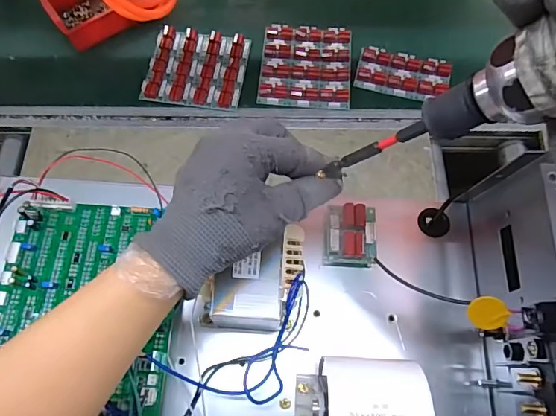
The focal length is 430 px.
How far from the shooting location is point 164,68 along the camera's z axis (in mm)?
786

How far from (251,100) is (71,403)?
63.0cm

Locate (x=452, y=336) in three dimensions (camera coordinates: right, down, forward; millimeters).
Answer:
(176, 129, 451)

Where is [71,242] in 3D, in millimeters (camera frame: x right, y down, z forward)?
(-197, 32, 401)

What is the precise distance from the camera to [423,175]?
0.734 meters

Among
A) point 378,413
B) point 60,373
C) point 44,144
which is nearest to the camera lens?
point 60,373

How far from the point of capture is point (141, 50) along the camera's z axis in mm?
817

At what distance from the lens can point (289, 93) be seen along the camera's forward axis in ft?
2.546

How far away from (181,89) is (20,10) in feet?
1.590

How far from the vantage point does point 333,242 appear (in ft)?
1.325

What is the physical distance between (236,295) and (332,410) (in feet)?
0.337

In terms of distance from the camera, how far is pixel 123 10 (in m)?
0.387

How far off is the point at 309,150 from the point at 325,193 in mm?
30

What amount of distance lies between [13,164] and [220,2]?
50.7 cm

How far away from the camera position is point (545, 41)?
0.527 feet

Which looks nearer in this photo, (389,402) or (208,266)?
(208,266)

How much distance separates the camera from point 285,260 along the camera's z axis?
352 millimetres

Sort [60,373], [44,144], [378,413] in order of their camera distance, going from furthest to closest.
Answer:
[44,144] > [378,413] > [60,373]

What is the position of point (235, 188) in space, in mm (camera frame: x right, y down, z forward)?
(-25, -11, 248)

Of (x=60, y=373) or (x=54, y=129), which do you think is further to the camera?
(x=54, y=129)

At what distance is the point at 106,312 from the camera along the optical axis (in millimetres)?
234

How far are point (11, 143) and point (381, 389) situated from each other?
0.763 meters

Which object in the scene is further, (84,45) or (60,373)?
(84,45)
